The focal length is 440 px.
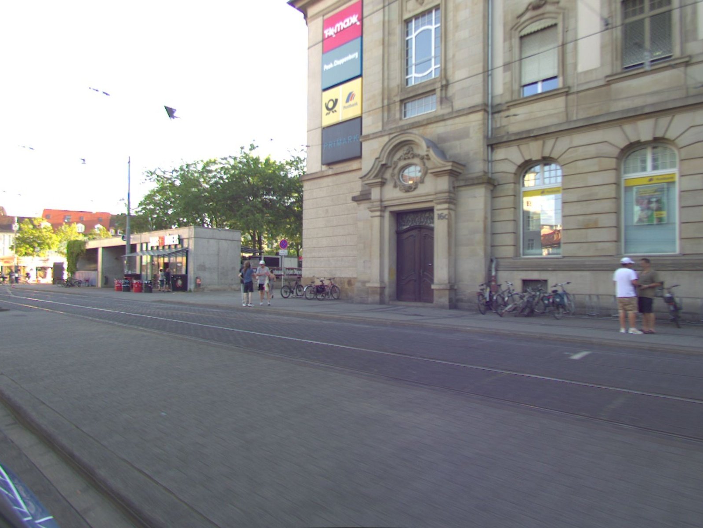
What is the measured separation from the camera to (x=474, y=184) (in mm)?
16641

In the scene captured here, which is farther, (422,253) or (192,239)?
(192,239)

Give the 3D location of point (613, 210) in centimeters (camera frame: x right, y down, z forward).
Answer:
(853, -167, 1419)

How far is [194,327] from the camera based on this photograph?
38.4 feet

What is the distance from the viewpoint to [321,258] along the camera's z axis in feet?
80.0

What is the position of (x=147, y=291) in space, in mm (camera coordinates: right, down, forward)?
(-14449, 1855, 31281)

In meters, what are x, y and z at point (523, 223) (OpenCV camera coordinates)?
(6.55, -1.50, 16.62)

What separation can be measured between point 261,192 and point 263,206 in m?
1.50

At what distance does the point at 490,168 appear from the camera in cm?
1686

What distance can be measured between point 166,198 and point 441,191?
116ft

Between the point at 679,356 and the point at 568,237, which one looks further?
the point at 568,237

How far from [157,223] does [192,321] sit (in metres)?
36.9

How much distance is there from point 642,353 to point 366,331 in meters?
5.77

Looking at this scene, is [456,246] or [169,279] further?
[169,279]

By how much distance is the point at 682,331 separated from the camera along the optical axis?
10845mm

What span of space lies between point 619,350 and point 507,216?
9.02 meters

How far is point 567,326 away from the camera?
11932mm

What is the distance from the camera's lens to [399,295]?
19.4 meters

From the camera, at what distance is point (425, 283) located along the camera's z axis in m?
18.6

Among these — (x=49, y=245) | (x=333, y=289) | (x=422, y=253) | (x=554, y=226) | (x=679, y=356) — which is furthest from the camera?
(x=49, y=245)

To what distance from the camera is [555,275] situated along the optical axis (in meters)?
15.1

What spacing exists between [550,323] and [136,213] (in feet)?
145

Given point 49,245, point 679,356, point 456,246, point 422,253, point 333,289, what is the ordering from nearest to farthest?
point 679,356, point 456,246, point 422,253, point 333,289, point 49,245
